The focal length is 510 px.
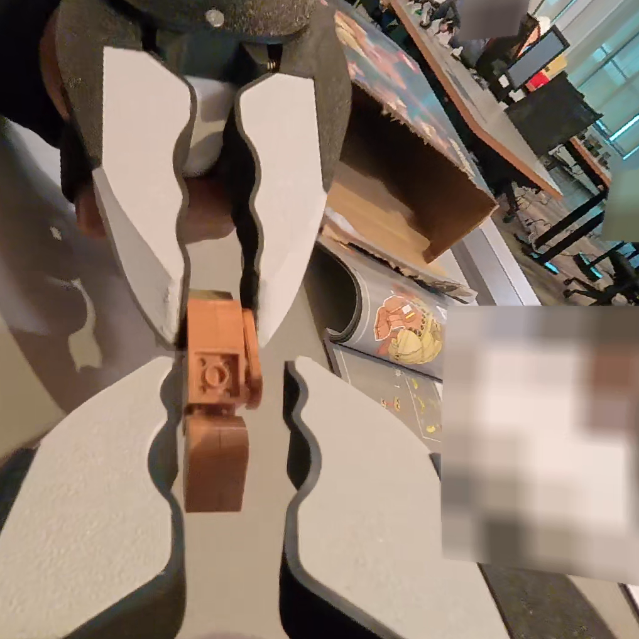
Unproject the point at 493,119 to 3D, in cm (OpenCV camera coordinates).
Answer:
(79.7, -91.7, 283.8)

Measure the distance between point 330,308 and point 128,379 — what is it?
26.6cm

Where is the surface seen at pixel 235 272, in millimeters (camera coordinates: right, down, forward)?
(-55, -26, 320)

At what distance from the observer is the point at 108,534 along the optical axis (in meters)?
0.068

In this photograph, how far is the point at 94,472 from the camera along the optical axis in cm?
8.0

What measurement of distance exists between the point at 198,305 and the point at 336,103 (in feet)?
0.283

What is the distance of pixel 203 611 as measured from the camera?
0.559 feet

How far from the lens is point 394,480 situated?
88 millimetres

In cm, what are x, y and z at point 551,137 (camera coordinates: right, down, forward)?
(119.5, -91.8, 318.4)

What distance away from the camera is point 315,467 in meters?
0.088

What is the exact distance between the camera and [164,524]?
7.1 centimetres

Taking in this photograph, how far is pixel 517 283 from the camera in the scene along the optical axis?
0.739m

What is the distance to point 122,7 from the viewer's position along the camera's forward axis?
168mm

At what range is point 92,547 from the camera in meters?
0.065
